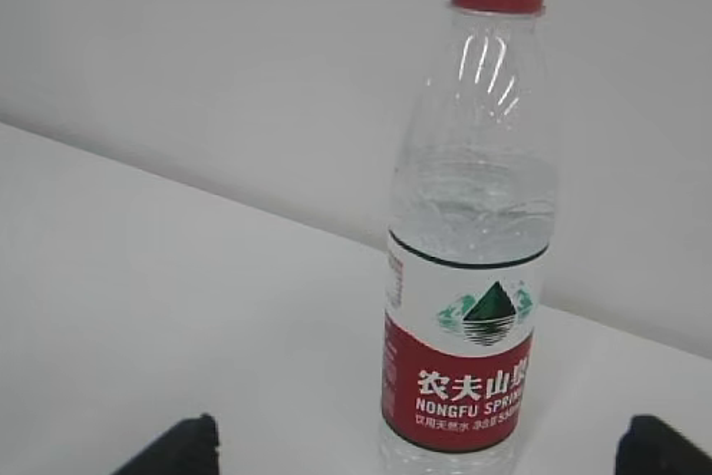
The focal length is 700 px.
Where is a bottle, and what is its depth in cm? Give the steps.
Position in the image: (468, 251)
Endpoints: (387, 233), (547, 247)
Apparent size = √((547 − 387)² + (247 − 233)²) = 161 px
Real size ≈ 6.0 cm
Depth = focal length × real size ÷ apparent size = 700 × 6.0 ÷ 161 = 26.1 cm
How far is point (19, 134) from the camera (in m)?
0.676
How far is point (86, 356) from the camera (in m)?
0.391
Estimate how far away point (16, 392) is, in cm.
36.2
